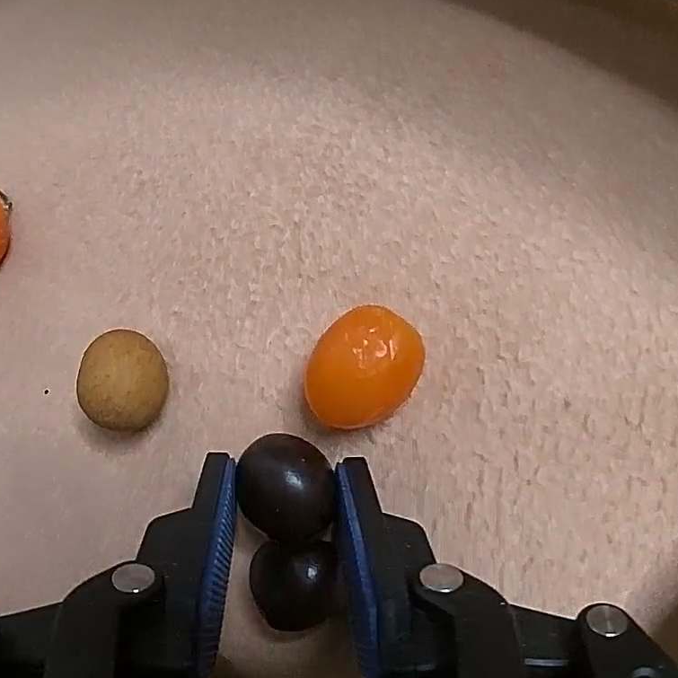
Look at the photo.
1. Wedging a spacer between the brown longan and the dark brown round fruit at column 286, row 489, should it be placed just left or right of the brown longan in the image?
right
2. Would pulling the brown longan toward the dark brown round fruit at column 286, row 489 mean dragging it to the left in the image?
no
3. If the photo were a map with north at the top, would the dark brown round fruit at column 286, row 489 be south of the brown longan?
yes
